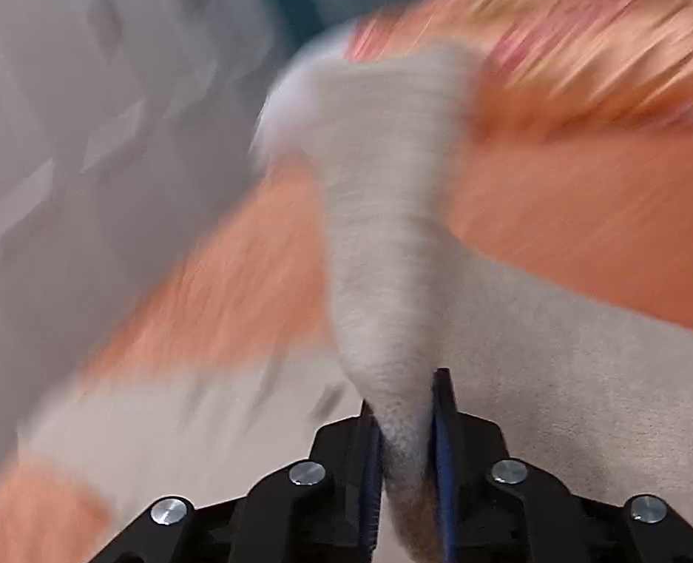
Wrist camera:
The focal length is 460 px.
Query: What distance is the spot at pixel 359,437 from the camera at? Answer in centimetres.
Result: 9.4 centimetres
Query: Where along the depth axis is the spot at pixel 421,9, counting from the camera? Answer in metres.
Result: 0.744 metres
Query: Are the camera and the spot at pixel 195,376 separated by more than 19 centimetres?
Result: Yes
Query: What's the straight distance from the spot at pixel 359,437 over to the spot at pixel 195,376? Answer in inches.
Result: 15.8 inches
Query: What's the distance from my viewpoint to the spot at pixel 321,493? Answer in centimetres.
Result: 7.7 centimetres
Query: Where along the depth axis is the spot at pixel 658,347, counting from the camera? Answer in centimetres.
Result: 20.7 centimetres
